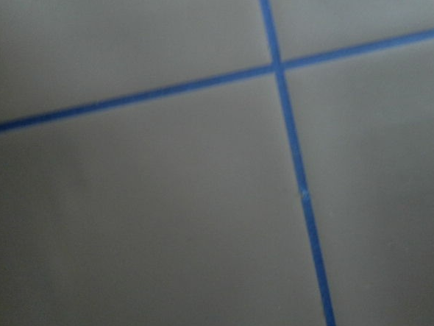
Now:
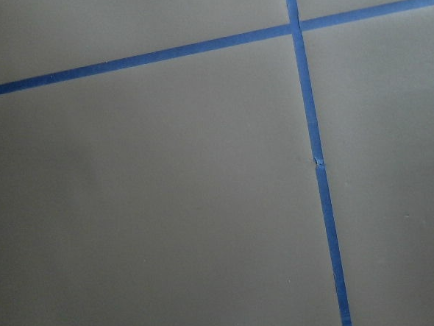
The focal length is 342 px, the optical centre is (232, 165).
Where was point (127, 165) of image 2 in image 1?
[120, 201]
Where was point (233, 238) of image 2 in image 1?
[224, 268]
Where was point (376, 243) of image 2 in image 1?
[361, 270]
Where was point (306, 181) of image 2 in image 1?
[292, 212]
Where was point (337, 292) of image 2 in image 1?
[325, 318]
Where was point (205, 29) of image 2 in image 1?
[192, 70]
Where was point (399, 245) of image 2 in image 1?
[383, 271]
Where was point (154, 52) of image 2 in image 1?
[144, 93]
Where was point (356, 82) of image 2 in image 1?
[337, 118]
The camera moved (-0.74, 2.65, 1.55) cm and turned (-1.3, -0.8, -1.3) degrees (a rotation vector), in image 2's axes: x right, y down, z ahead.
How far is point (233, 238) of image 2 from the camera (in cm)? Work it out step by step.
Same point in image 1: (224, 268)
Lens distortion: small
Without the rotation = (224, 268) rotated by (1.3, 0.8, 1.3) degrees = (227, 259)
Disparity in y = 259 - 238 = 21 px
Pixels from centre = 259 - 165 = 94 px
Depth = (focal length * move down - pixels from centre * move ahead) / disparity = (342 * 2.65 - 94 * 1.55) / 21 = (906.3 - 145.7) / 21 = 760.6 / 21 = 36.2 cm
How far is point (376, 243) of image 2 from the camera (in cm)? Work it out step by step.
Same point in image 1: (361, 270)
Lens distortion: small
Without the rotation = (361, 270) rotated by (1.3, 0.8, 1.3) degrees = (363, 265)
Disparity in y = 265 - 243 = 22 px
Pixels from centre = 265 - 165 = 100 px
Depth = (focal length * move down - pixels from centre * move ahead) / disparity = (342 * 2.65 - 100 * 1.55) / 22 = (906.3 - 155) / 22 = 751.3 / 22 = 34.1 cm
